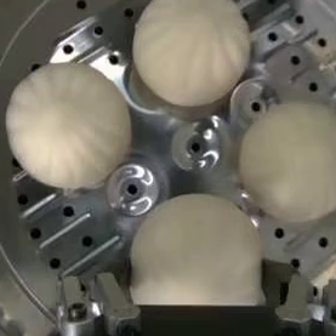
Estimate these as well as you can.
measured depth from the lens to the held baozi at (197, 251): 217 mm
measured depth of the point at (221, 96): 256 mm
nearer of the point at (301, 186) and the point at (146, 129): the point at (301, 186)
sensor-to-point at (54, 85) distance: 220 mm
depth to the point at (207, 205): 231 mm
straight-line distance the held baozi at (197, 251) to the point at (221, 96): 101 mm
